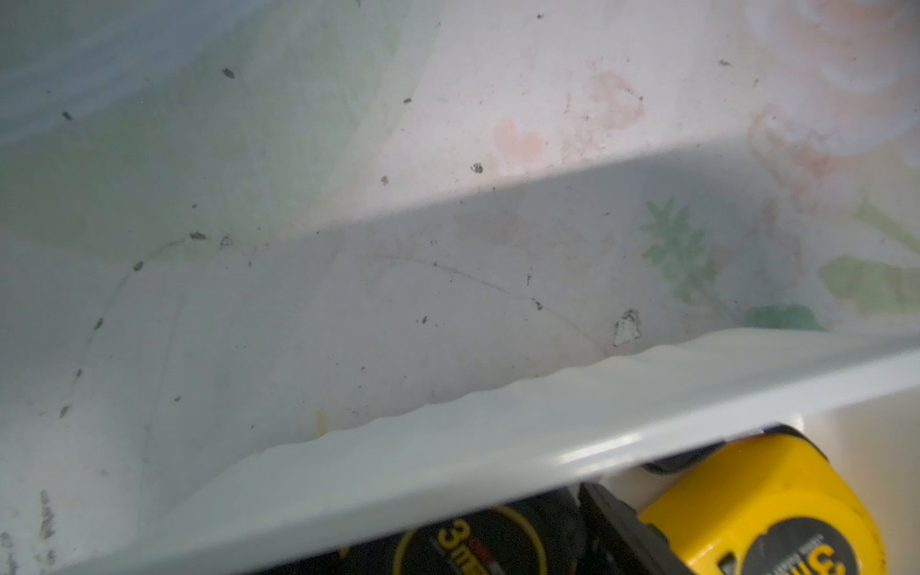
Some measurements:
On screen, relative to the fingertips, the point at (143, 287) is higher.
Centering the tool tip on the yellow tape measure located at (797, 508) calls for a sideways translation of 10.2 cm to the right.
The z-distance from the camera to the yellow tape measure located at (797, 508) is 9.4 cm.
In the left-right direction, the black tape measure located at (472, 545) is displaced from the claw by 0.6 cm to the right.
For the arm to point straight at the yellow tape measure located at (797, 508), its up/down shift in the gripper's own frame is 0.3 cm down.
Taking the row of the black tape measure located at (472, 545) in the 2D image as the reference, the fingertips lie above it.
